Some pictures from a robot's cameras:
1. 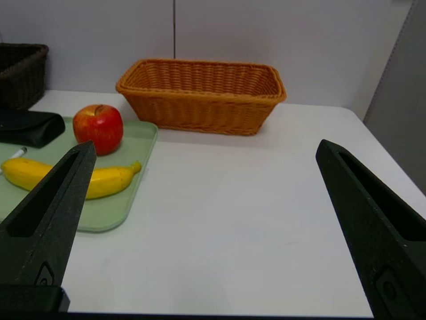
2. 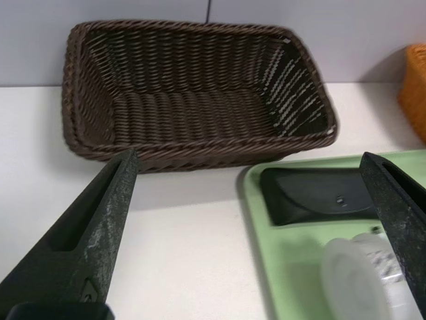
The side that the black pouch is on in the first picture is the left.
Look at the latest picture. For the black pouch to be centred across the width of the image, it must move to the left.
